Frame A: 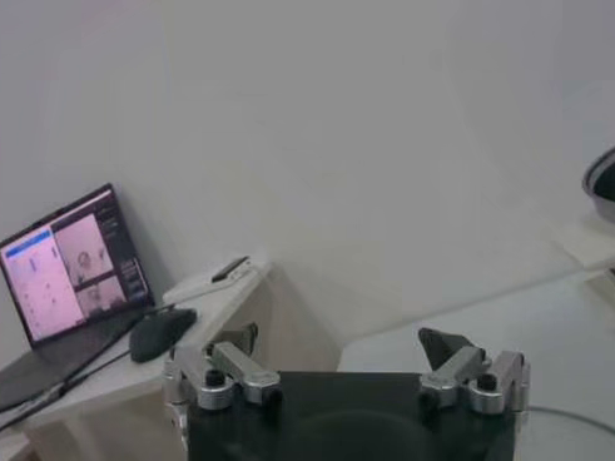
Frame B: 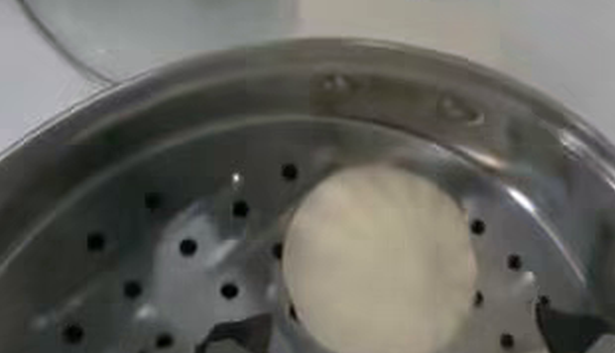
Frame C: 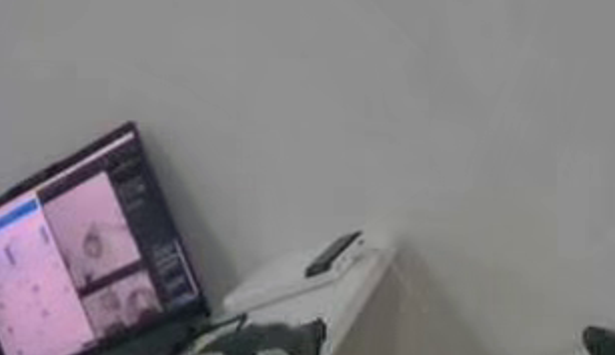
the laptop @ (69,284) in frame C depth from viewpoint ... 95.0 cm
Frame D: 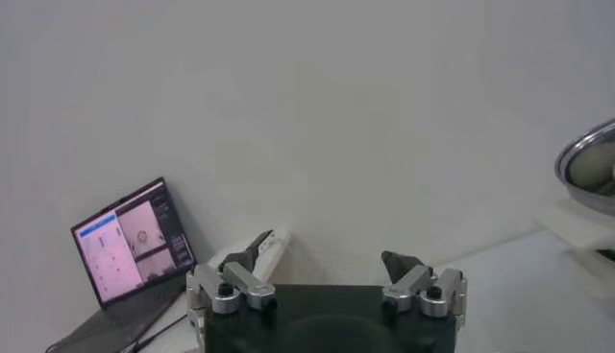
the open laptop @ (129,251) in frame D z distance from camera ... 85.9 cm
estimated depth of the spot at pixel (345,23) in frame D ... 63.1 cm
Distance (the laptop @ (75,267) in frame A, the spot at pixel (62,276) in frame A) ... 4.3 cm
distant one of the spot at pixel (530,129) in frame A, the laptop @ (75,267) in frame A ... the laptop @ (75,267) in frame A
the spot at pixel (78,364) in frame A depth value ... 63.3 cm
